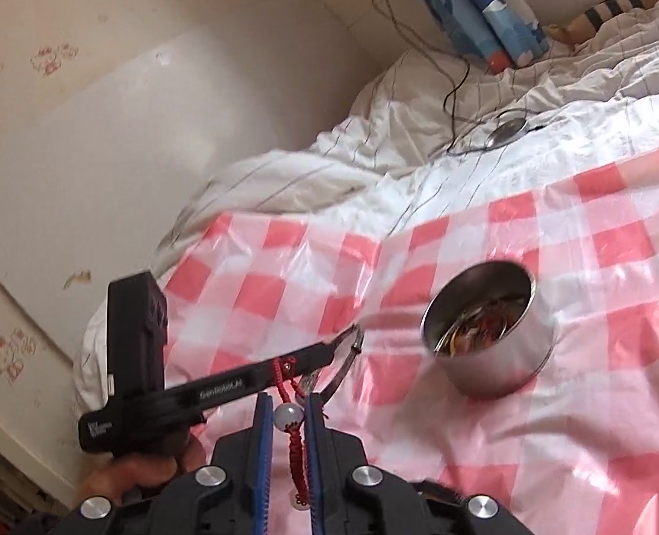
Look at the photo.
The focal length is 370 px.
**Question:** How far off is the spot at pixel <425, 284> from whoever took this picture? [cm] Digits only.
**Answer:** 37.5

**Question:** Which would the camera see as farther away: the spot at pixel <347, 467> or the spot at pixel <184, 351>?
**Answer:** spot at pixel <184, 351>

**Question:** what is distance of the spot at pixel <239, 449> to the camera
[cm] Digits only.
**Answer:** 8.5

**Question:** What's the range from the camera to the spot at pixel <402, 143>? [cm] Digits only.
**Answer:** 80.3

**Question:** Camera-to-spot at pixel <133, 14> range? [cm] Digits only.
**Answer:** 76.4

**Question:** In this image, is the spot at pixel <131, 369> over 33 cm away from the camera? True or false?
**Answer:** False

